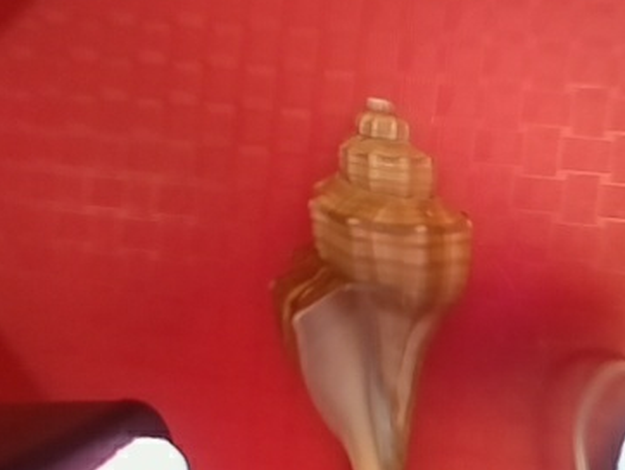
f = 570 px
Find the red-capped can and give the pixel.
I don't see the red-capped can anywhere in the frame.
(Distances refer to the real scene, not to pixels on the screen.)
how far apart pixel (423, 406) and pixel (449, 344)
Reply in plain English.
Measured point to point, pixel (423, 406) and pixel (449, 344) are 15 mm apart.
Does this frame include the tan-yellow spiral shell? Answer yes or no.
yes
